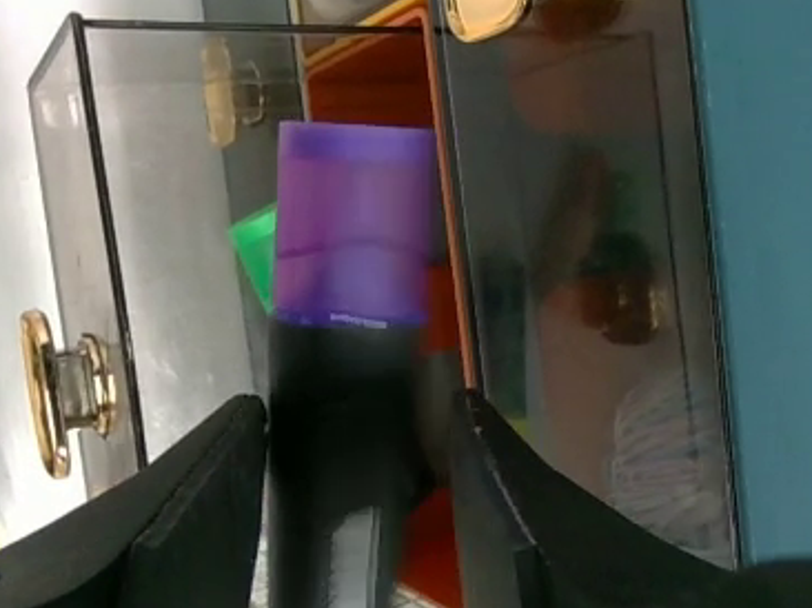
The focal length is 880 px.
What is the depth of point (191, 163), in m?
0.343
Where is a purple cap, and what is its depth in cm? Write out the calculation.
Position in the image: (356, 191)
Opposite edges: (353, 323), (358, 128)
Size in the image = √((358 - 353)² + (323 - 128)²) = 195 px
True size ≈ 3.0 cm
Depth = focal length × true size / size in the image = 880 × 3.0 / 195 = 13.5 cm
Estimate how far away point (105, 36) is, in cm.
18.6
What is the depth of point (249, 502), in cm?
12.9
